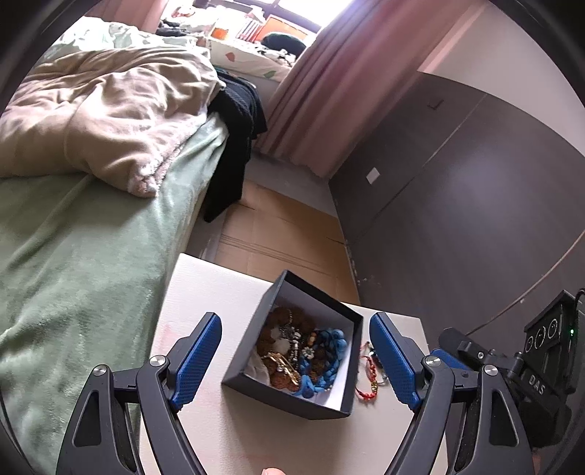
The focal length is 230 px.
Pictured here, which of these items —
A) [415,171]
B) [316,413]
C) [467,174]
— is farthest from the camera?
[415,171]

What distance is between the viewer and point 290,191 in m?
1.382

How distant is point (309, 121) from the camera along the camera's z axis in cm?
130.1

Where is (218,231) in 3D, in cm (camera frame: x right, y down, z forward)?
(-31.3, -9.5, 89.5)

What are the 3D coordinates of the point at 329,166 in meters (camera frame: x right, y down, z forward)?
(0.259, -0.642, 1.553)

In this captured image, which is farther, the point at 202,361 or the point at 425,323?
the point at 425,323

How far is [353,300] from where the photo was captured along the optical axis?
104.5cm

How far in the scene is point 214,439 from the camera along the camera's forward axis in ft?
0.442

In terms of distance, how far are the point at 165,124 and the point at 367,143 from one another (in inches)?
55.44

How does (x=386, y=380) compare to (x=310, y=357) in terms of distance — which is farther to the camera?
(x=386, y=380)

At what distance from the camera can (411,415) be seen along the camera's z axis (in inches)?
9.66

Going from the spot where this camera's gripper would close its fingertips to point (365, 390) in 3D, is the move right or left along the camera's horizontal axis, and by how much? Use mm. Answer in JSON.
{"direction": "right", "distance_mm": 93}

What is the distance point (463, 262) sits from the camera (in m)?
0.636

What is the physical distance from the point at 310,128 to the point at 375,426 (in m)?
1.543

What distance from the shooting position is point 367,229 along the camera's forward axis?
1.177m

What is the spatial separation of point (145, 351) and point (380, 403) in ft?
0.958

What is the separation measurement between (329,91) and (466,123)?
2.797 feet

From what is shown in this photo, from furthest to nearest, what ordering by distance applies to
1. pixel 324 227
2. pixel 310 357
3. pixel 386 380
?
1. pixel 324 227
2. pixel 386 380
3. pixel 310 357

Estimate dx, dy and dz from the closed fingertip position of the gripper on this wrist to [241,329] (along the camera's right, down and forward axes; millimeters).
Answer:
(-54, 44, 89)

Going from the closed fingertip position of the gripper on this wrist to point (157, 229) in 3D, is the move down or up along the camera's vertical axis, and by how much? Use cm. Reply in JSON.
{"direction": "up", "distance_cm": 6.5}

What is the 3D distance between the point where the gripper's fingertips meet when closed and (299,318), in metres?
0.119

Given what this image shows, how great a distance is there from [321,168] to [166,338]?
1605 millimetres

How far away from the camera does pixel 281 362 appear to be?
0.631ft

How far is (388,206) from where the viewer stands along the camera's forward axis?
1076mm

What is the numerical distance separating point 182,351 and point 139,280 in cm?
16.0

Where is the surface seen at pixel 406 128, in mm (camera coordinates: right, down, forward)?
(661, -736, 1054)

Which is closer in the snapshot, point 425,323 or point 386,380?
point 386,380
